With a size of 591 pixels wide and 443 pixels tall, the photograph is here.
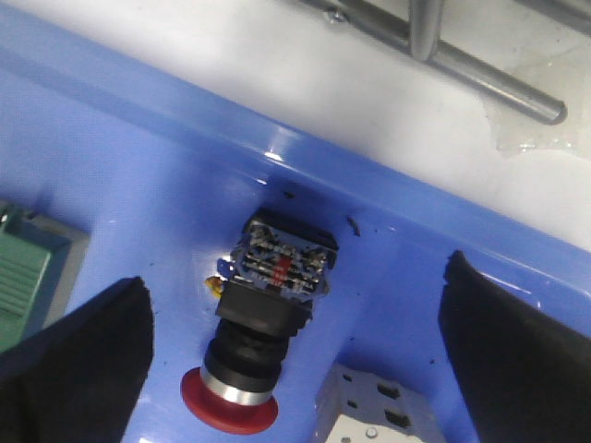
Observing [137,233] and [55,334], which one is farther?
[137,233]

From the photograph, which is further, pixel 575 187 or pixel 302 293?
pixel 575 187

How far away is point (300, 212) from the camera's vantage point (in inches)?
7.37

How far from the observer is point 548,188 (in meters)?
0.188

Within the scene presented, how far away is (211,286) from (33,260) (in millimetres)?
65

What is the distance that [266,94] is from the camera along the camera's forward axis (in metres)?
0.186

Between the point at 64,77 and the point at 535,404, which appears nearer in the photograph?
the point at 535,404

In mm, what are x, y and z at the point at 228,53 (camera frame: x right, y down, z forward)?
(-28, -60, 185)

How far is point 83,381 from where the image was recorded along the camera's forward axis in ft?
0.255

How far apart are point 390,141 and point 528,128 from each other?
5.6cm

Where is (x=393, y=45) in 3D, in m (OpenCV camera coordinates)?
(0.036, -0.058, 0.170)

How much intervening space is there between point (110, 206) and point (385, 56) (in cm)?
13.0

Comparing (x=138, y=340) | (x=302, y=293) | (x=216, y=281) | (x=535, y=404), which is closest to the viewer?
(x=535, y=404)

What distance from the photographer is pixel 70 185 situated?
191 millimetres

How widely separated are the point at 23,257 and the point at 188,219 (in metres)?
0.061

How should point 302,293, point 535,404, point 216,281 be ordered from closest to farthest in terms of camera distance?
point 535,404
point 302,293
point 216,281

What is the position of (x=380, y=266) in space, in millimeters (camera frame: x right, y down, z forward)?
(36, 27, 191)

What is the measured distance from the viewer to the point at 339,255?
0.191 metres

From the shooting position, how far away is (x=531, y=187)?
0.188 m

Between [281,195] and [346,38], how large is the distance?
2.71 inches

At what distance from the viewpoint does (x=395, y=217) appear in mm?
167

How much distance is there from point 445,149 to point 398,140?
0.77 inches

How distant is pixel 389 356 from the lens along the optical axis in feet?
0.638
